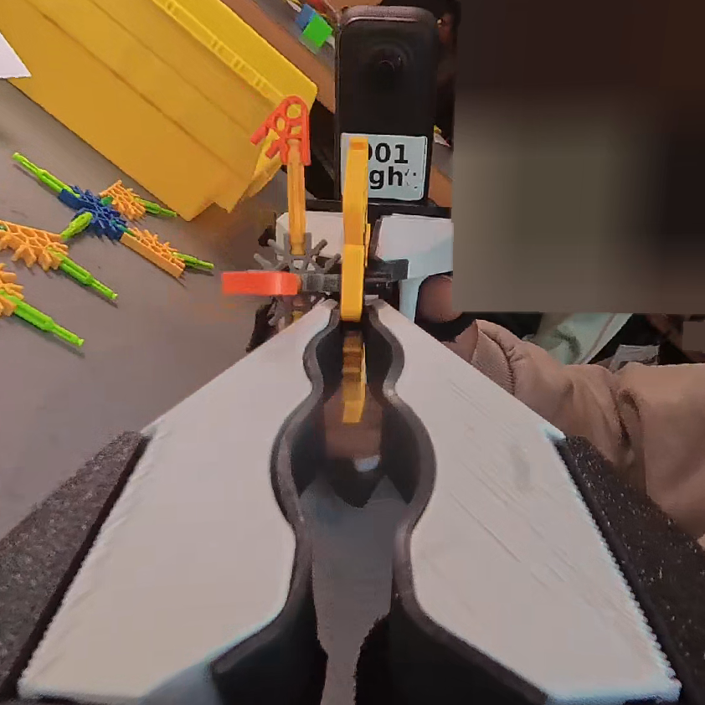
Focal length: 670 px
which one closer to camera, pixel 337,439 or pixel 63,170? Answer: Pixel 337,439.
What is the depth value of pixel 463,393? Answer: Roughly 10.5 centimetres from the viewpoint.
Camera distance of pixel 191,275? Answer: Depth: 41.3 centimetres.
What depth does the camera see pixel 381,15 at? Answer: I'd say 28.6 centimetres.
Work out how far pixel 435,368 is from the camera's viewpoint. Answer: 11.2 centimetres from the camera.
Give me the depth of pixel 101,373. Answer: The depth is 28.7 centimetres.
